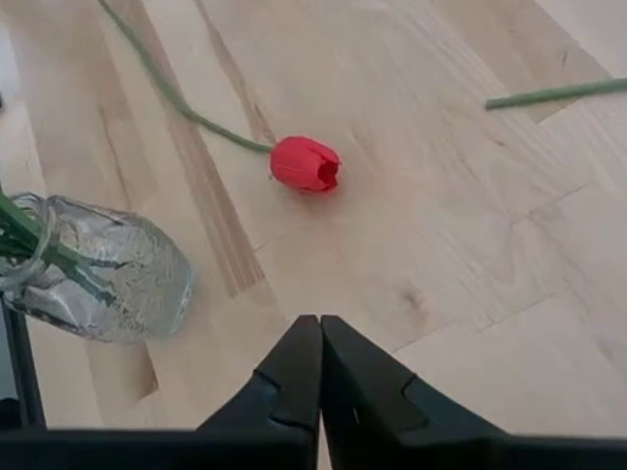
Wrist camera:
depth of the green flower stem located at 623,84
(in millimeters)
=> I'd estimate 264 millimeters.
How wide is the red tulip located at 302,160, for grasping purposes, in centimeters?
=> Around 4.3 centimeters across.
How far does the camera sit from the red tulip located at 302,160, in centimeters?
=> Roughly 28.1 centimeters.
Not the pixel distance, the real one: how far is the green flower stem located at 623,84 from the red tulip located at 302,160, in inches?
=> It's about 7.4 inches.
